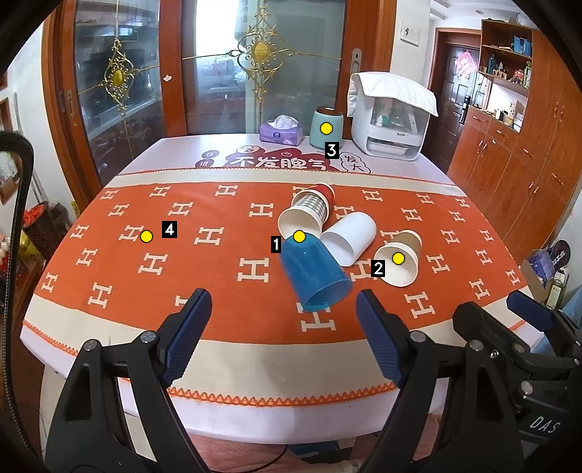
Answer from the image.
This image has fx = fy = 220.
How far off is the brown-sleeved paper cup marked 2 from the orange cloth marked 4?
~44.2 cm.

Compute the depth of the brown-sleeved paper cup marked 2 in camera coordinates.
~31.0 cm.

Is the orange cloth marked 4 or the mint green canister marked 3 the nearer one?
The orange cloth.

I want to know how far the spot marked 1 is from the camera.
~31.1 cm.

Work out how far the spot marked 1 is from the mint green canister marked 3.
~48.8 cm.

